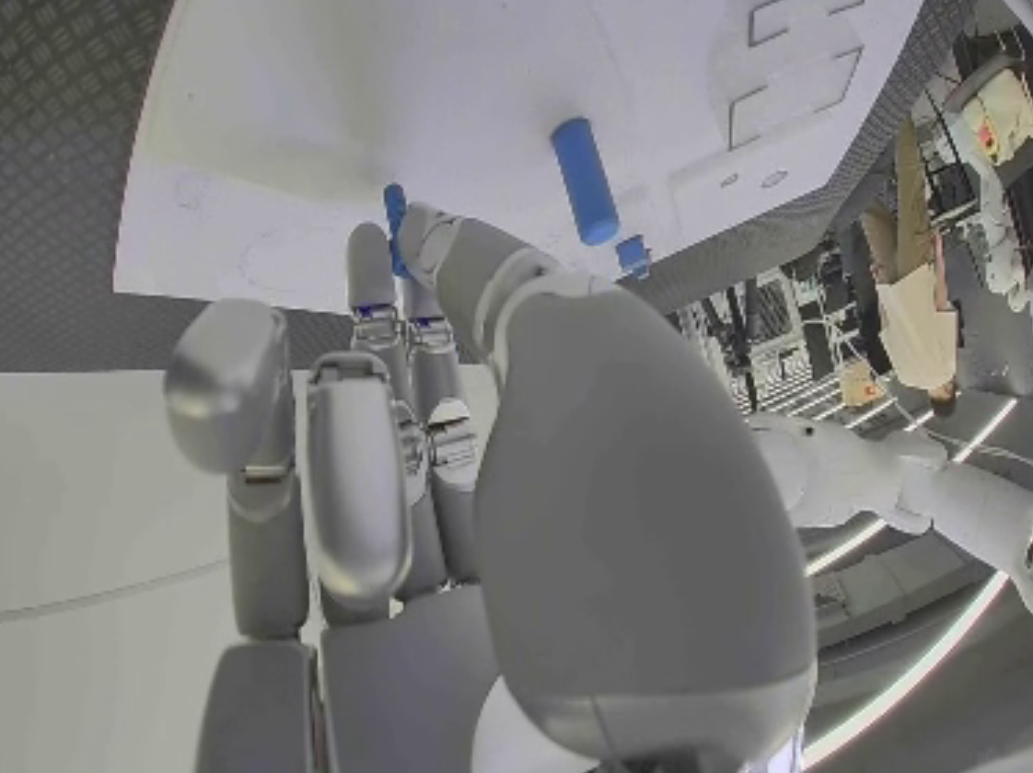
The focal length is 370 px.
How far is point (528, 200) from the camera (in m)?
0.201
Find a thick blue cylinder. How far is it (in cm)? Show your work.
Location: (573, 142)
Edges: (569, 123), (603, 242)
Size in pixels = √((603 - 569)² + (242 - 123)²) = 124 px
True size ≈ 4.3 cm
Depth = focal length · true size / size in pixels = 370 · 4.3 / 124 = 12.8 cm
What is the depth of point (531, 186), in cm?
18.9
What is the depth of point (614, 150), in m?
0.177
